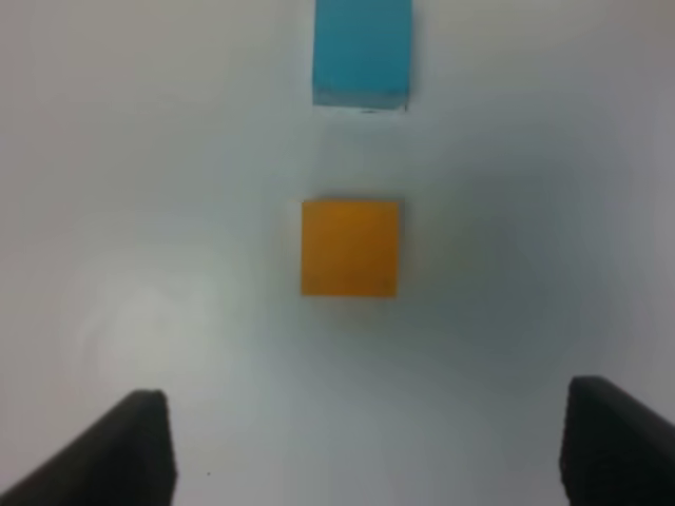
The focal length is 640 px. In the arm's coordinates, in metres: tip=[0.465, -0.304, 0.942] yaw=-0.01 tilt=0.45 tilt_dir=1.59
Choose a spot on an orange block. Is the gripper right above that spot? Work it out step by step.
Orange block: at (350, 236)
Where the gripper would land: (337, 338)
Error right in the image ≈ 0.005 m
Error up in the image ≈ 0.045 m
Image right, in the arm's axes = (cos(yaw), sin(yaw)) = (cos(-0.01), sin(-0.01)) = (1.000, -0.010)
Image up, in the arm's axes = (-sin(yaw), cos(yaw)) = (0.010, 1.000)
Move = error right × image right + error up × image up = 0.005 × (1.000, -0.010) + 0.045 × (0.010, 1.000) = (0.005, 0.045) m
Target = tip + move = (0.465, -0.304) + (0.005, 0.045) = (0.470, -0.259) m
Distance to move = √(0.005² + 0.045²) = 0.045 m
Lined up (within 0.02 m)? 0.045 ≥ 0.02, so no
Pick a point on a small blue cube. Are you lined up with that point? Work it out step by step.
Small blue cube: at (362, 36)
Where the gripper would land: (337, 338)
Error right in the image ≈ 0.010 m
Error up in the image ≈ 0.128 m
Image right, in the arm's axes = (cos(yaw), sin(yaw)) = (cos(-0.01), sin(-0.01)) = (1.000, -0.010)
Image up, in the arm's axes = (-sin(yaw), cos(yaw)) = (0.010, 1.000)
Move = error right × image right + error up × image up = 0.010 × (1.000, -0.010) + 0.128 × (0.010, 1.000) = (0.011, 0.128) m
Target = tip + move = (0.465, -0.304) + (0.011, 0.128) = (0.476, -0.176) m
Distance to move = √(0.011² + 0.128²) = 0.128 m
Lined up (within 0.02 m)? 0.128 ≥ 0.02, so no
